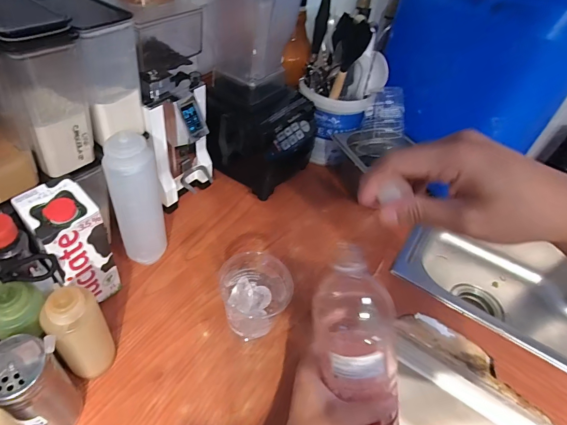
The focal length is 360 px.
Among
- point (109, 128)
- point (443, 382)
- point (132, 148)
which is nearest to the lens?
point (132, 148)

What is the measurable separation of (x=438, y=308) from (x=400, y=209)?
42.2 centimetres

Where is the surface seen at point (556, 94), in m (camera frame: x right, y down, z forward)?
(0.437, -0.195, 0.642)

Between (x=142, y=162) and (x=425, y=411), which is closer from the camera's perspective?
(x=142, y=162)

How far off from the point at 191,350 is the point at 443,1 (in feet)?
2.43

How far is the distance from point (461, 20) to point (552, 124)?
0.41 m

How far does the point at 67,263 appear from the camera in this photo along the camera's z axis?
432 millimetres

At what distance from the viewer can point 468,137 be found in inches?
10.46

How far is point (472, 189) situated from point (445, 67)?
0.58 meters

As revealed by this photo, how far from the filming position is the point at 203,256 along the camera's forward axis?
24.46 inches

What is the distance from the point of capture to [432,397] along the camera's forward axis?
656 mm

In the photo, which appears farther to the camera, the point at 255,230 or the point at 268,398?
the point at 255,230

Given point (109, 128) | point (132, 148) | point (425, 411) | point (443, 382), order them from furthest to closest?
point (425, 411), point (443, 382), point (109, 128), point (132, 148)

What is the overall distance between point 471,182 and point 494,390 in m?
0.44

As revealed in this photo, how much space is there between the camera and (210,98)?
2.263ft

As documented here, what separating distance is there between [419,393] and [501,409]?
0.401ft

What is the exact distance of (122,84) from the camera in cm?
53.2

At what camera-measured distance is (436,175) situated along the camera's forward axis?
263mm

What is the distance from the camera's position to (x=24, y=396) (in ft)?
1.08

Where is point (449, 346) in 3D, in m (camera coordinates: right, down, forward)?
(0.243, 0.199, 0.594)

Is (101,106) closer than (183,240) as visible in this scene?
Yes

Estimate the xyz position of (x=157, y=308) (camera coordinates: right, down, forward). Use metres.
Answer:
(-0.201, 0.150, 0.552)

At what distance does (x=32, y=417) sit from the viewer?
0.36m
